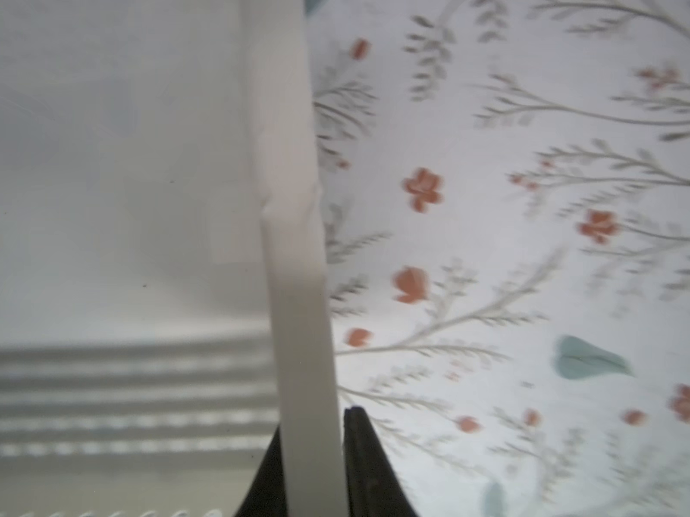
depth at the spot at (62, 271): 5in.
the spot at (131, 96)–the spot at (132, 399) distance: 5in.
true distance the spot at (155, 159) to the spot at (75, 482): 6in.
